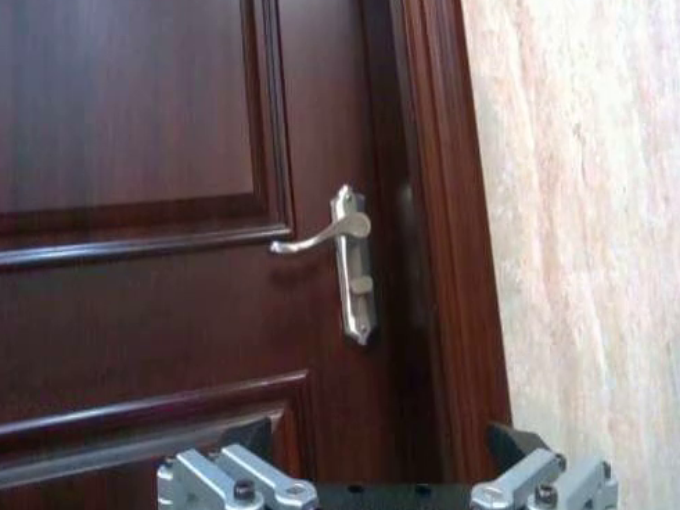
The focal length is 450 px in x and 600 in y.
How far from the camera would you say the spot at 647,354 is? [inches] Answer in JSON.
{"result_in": 19.8}

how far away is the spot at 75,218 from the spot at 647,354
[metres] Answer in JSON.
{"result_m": 0.657}

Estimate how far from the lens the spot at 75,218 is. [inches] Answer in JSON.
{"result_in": 19.8}

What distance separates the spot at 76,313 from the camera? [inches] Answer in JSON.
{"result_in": 19.1}

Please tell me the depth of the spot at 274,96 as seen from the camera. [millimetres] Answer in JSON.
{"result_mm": 564}

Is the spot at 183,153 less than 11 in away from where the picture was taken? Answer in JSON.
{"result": false}

